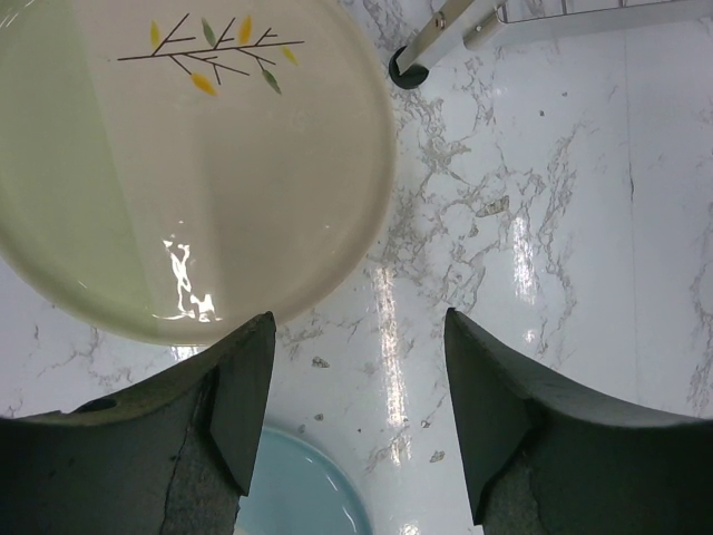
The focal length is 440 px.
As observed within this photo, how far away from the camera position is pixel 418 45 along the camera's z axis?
8.62 inches

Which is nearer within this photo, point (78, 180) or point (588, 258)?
point (78, 180)

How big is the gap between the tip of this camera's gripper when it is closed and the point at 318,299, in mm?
102

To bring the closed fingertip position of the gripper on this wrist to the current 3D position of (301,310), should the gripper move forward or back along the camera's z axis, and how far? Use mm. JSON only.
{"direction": "forward", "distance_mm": 99}

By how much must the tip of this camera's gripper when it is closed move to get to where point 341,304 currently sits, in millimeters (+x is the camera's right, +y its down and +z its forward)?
(-11, 3, 112)

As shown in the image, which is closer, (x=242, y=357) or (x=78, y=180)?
(x=242, y=357)

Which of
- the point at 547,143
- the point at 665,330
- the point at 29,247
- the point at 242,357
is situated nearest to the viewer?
the point at 242,357

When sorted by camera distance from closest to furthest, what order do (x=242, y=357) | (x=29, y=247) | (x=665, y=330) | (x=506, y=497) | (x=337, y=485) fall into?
(x=506, y=497) < (x=242, y=357) < (x=29, y=247) < (x=337, y=485) < (x=665, y=330)

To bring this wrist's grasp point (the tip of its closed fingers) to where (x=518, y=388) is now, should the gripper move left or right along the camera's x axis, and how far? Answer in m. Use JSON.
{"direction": "right", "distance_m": 0.031}

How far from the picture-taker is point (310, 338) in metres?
0.26

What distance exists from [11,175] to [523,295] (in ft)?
0.98

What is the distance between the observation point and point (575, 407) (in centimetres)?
7.1

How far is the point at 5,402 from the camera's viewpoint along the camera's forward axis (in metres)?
0.22

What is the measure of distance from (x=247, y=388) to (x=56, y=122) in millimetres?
187

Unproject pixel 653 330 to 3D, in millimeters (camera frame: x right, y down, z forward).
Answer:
(220, 46, 327)

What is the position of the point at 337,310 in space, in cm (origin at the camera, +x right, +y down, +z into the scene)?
(-1.5, 2.5, 26.1)

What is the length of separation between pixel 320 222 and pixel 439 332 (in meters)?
0.10

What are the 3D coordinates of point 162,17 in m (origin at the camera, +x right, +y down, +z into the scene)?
(-0.103, -0.130, 0.222)

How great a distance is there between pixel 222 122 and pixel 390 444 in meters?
0.22

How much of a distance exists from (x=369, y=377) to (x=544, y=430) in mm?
208

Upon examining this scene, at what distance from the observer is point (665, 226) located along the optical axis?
0.32 m

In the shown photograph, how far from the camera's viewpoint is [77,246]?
0.22 m

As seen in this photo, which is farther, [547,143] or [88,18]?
[547,143]

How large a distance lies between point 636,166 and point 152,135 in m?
0.32

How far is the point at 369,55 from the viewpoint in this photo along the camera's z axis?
253 millimetres

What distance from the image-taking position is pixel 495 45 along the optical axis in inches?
10.76

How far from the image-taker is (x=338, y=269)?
0.839 feet
